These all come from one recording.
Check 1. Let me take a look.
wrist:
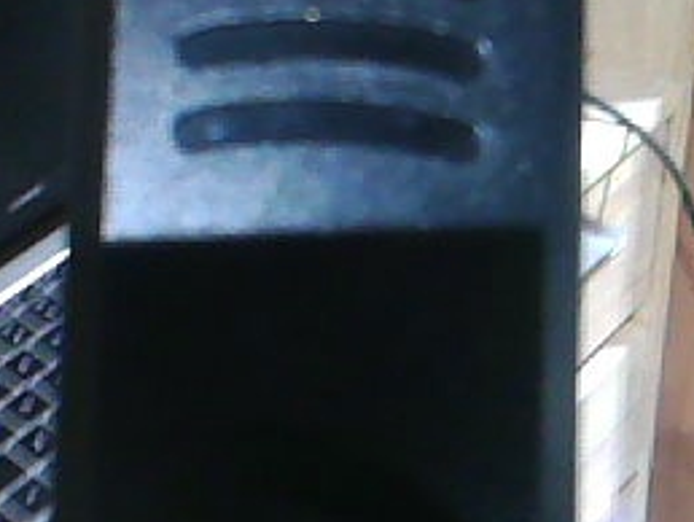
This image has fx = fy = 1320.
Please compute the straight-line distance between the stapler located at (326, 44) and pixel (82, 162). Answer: 0.7 in
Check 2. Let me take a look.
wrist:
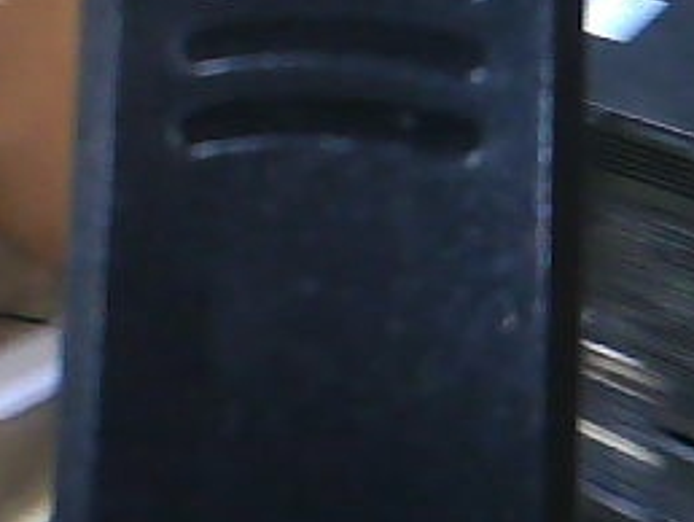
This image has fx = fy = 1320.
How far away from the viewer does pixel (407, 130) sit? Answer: 3.3 in
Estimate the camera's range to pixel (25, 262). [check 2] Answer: 71.4 in
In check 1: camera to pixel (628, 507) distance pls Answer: 36.0 in
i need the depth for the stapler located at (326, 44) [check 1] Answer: 3.3 in
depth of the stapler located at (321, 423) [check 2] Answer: 3.3 in
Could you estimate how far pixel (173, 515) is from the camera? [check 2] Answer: 3.2 in
